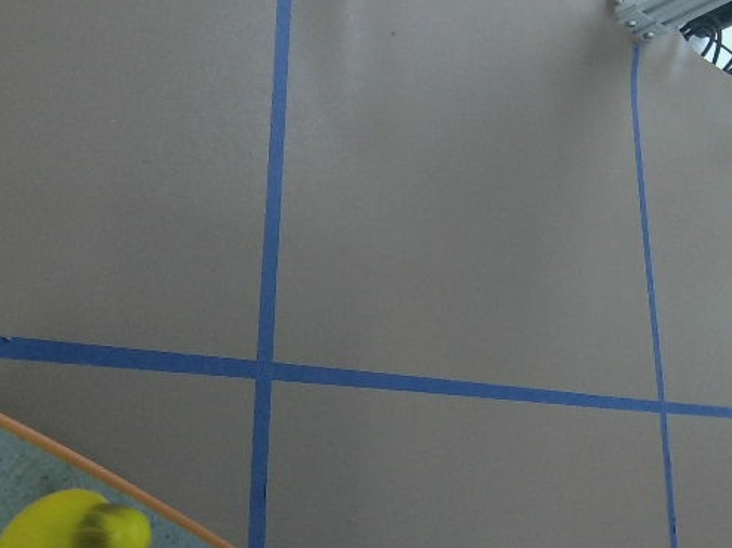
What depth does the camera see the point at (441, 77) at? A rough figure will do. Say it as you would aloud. fifty-two centimetres
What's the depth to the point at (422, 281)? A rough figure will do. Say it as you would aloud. forty-seven centimetres
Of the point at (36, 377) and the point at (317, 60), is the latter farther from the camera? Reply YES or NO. YES
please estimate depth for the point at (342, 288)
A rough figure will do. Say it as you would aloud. forty-three centimetres
